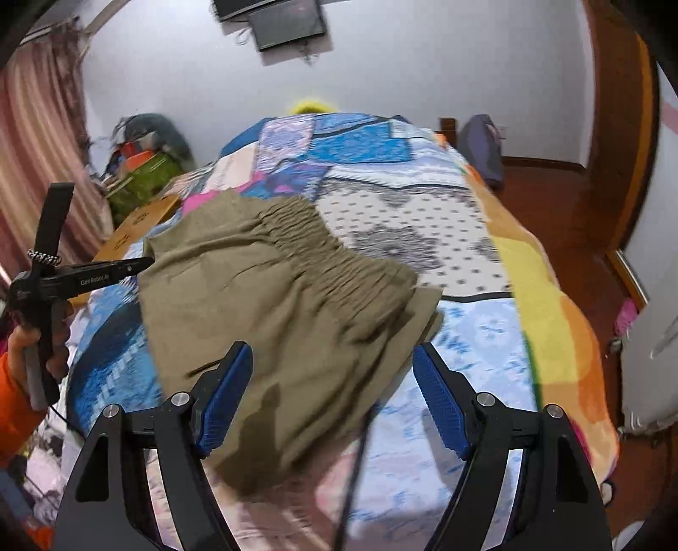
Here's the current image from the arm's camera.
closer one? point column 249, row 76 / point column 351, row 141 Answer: Point column 351, row 141.
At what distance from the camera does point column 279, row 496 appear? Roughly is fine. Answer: 116 millimeters.
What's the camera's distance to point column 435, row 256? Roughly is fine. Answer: 268 millimeters.
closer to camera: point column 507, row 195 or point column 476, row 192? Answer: Point column 476, row 192.
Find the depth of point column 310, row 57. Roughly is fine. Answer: 1080 millimeters.
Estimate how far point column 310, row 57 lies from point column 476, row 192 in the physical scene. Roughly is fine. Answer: 1396 millimeters.
